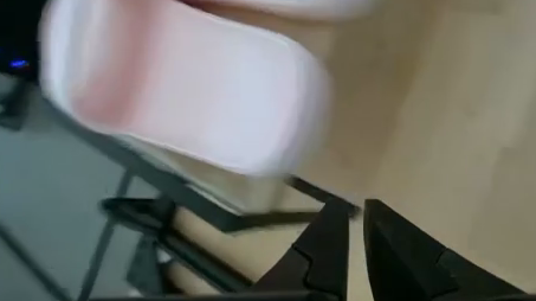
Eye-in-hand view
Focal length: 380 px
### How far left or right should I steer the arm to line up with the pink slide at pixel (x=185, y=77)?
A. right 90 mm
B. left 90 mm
B.

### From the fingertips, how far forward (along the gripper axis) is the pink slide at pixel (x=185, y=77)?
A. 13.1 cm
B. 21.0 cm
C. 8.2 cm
A.

